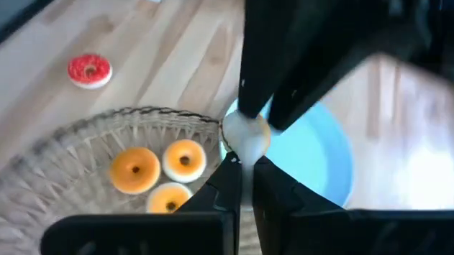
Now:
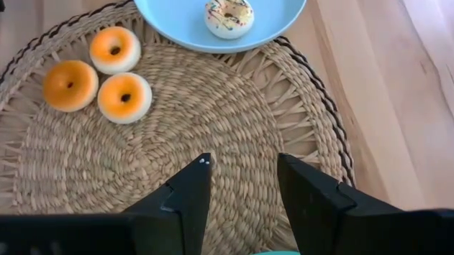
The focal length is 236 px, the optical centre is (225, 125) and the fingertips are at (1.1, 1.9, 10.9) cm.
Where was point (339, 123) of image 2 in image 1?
out of view
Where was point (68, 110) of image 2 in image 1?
[122, 191]
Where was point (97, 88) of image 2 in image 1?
[153, 183]
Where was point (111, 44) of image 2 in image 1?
[184, 154]
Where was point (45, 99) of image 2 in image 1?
[110, 172]
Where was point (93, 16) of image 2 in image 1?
[181, 117]
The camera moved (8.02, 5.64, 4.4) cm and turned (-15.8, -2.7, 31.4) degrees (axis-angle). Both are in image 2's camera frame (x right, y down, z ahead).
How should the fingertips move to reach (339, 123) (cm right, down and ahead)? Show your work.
Match in image 1: out of view, so can't triangulate
Depth ≈ 22.6 cm
Right of the camera = (x − centre x) × depth ÷ focal length = (339 − 225) × 22.6 ÷ 236 = 10.9 cm
Down from the camera = (y − centre y) × depth ÷ focal length = (123 − 125) × 22.6 ÷ 236 = -0.2 cm
From the fingertips = (right, down, depth) − fingertips = (10.9, -0.2, 22.6) − (1.1, 1.9, 10.9) = (9.8, -2.1, 11.7) cm
Is that point where the fingertips would close? no
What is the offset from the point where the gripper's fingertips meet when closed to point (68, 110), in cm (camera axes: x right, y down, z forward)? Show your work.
Match in image 1: (122, 191)
Lens distortion: small
Without the rotation = (122, 191) rotated by (15.8, 2.7, -31.4) degrees = (169, 164)
Parallax in x = 169 − 68 = 101 px
Pixels from centre = 169 − 225 = -56 px
Depth = (focal length × move right − pixels from centre × move ahead) ÷ parallax = (236 × 8.02 − (-56) × 4.4) ÷ 101 = (1892.72 − (-246.4)) ÷ 101 = 2139.12 ÷ 101 = 21.2 cm
Right of the camera ≈ -14.3 cm
Down from the camera ≈ -1.3 cm
From the fingertips = (right, down, depth) − fingertips = (-14.3, -1.3, 21.2) − (1.1, 1.9, 10.9) = (-15.4, -3.2, 10.3) cm
Is that point where the fingertips would close? no
